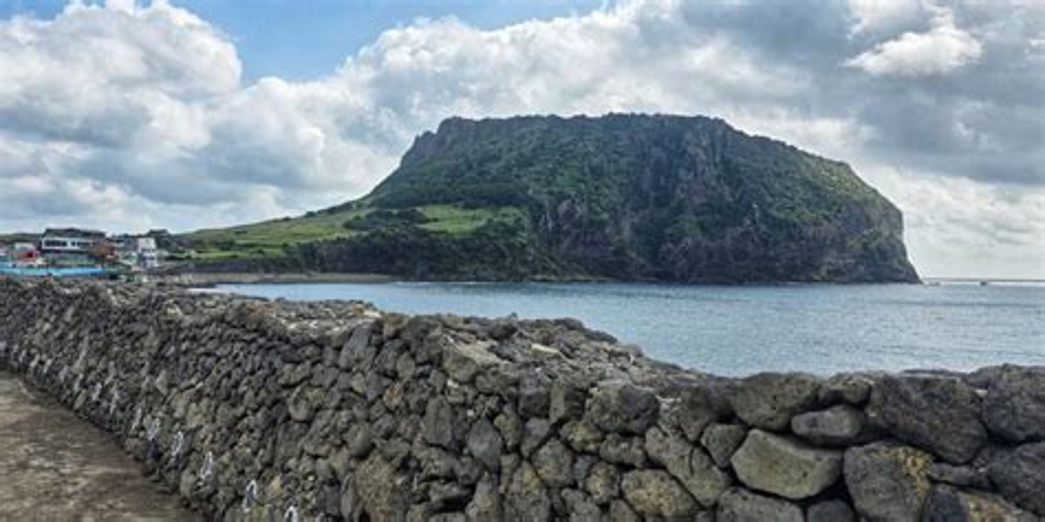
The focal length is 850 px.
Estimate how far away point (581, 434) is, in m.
6.309
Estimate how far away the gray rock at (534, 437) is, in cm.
672.3
